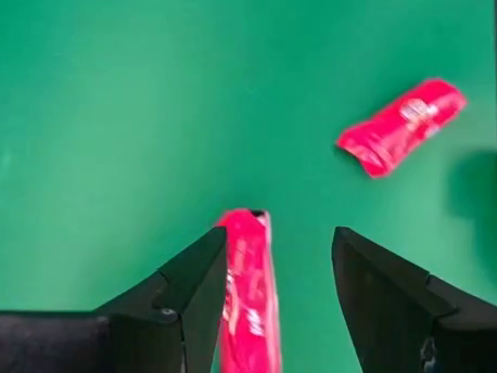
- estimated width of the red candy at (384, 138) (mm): 30
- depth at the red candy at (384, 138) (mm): 202
